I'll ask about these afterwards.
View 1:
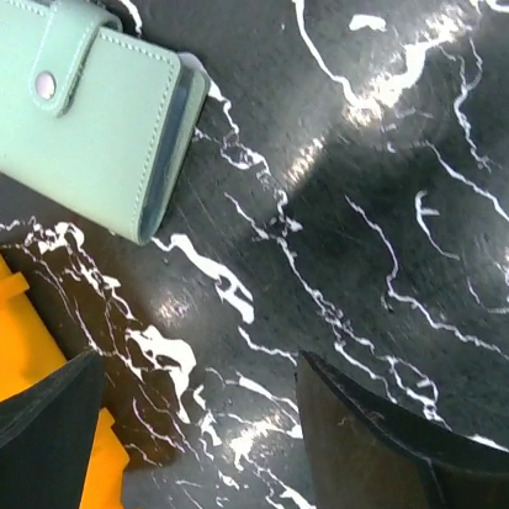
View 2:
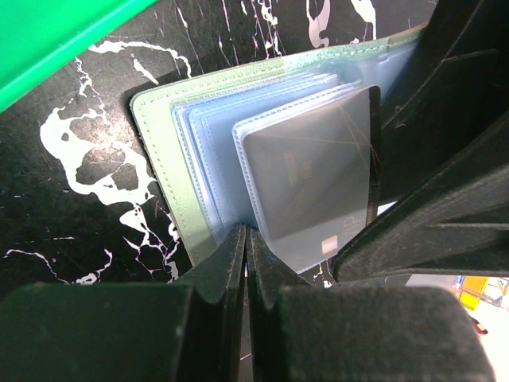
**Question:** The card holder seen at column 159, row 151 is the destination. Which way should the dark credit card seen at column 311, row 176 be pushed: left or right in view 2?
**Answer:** Left

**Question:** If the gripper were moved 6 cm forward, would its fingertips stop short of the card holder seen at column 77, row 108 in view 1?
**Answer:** Yes

